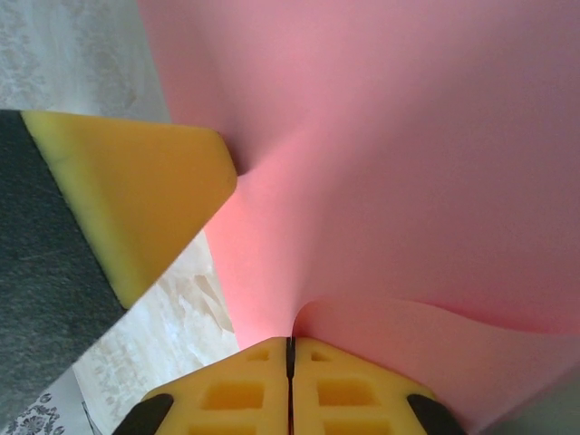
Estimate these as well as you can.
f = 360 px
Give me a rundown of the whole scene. A yellow two-fingered gripper at the bottom of the frame is at the edge of a thin pink sheet, which is rippled and folded near the fingertips. On the left, a yellow and dark grey object sticks into view over the sheet's edge. The surface underneath is pale with a marbled pattern, and a bit of black-and-white floral pattern shows in the bottom left corner.
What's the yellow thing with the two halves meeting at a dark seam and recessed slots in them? The gripper's fingers
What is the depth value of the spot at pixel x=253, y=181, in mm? 88 millimetres.
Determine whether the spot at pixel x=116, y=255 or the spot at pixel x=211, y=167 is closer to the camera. The spot at pixel x=116, y=255.
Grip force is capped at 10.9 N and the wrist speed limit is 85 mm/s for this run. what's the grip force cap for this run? The grip force cap is 10.9 N.
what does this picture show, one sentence A wrist-camera view of a yellow gripper at a creased pink sheet on a pale marbled surface, with a yellow and dark grey object to the left.
